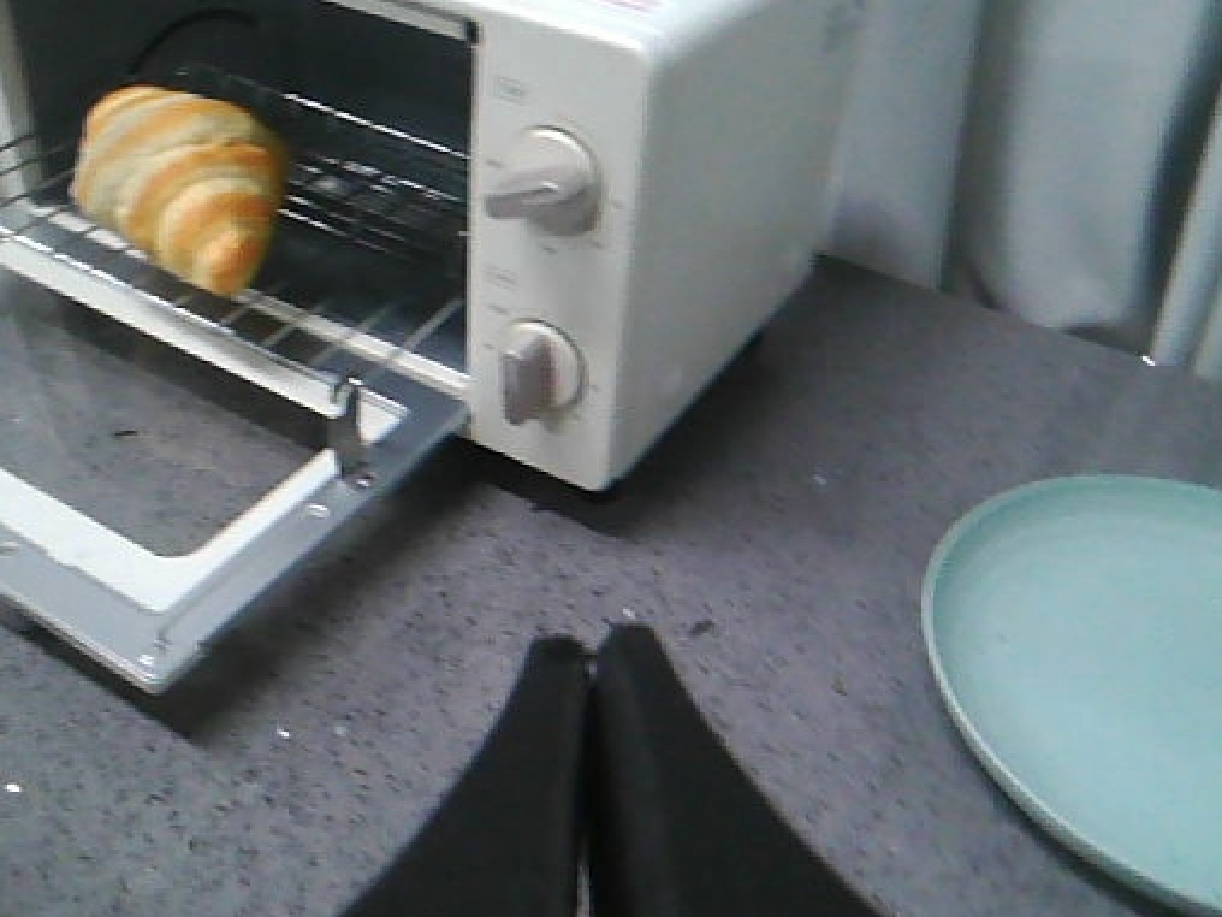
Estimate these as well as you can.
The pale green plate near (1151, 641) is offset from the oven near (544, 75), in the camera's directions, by 22.6 cm right, 19.6 cm down and 7.0 cm forward.
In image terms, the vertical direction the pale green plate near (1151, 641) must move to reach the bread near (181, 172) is up.
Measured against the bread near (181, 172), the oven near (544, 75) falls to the right in the image.
